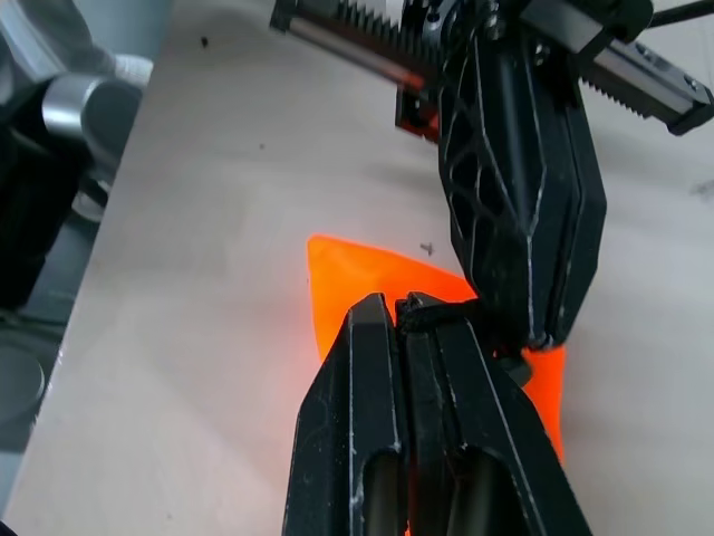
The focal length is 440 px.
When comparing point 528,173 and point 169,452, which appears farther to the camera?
point 169,452

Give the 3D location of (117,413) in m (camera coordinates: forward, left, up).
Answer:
(0.203, 0.109, -0.068)

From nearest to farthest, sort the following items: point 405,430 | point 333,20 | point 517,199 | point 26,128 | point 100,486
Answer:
point 405,430 → point 517,199 → point 333,20 → point 100,486 → point 26,128

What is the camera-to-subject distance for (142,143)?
0.826 feet

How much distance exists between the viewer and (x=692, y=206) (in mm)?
281

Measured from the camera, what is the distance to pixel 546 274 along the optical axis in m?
0.083

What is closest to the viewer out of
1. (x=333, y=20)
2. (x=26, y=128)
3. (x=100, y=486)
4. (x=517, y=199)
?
(x=517, y=199)

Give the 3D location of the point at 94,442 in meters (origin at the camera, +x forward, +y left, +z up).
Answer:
(0.198, 0.117, -0.079)

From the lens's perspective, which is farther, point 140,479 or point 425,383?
point 140,479

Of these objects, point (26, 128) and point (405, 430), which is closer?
point (405, 430)

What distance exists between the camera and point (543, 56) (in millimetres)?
104

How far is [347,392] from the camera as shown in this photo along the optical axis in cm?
6.5

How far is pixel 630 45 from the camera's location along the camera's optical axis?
11.1cm

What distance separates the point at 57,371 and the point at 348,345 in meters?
0.196

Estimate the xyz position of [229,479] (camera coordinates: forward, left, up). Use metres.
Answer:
(0.200, 0.056, -0.096)

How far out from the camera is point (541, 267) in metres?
0.083

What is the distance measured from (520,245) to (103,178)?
423 mm

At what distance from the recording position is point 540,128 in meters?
0.091

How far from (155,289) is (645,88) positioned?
219 millimetres

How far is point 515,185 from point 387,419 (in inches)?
2.10

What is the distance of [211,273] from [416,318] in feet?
0.583

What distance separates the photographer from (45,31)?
0.797 metres

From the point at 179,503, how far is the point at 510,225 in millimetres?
190
